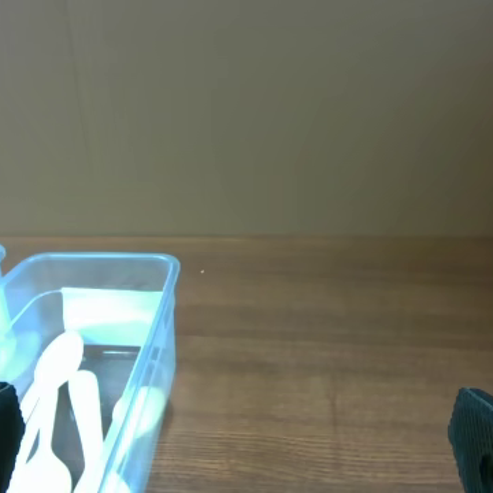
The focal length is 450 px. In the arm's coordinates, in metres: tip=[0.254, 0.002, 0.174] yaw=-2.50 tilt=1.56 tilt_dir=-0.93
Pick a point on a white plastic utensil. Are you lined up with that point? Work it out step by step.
White plastic utensil: at (82, 382)
Where the gripper would land if lowered straight down: below the picture
Offset right in the picture ~ -0.122 m
Offset up in the picture ~ 0.196 m
Picture right, in the arm's axes = (cos(yaw), sin(yaw)) = (cos(-2.50), sin(-2.50)) = (-0.801, -0.598)
Picture up, in the arm's axes = (-sin(yaw), cos(yaw)) = (0.598, -0.801)
Move = offset right * picture right + offset up * picture up = -0.122 * (-0.801, -0.598) + 0.196 * (0.598, -0.801) = (0.215, -0.084) m
Goal = tip + move = (0.254, 0.002) + (0.215, -0.084) = (0.469, -0.082) m
Distance to move = sqrt(0.215**2 + (-0.084)**2) = 0.231 m
Lined up (within 0.02 m)? 0.231 >= 0.02, so no
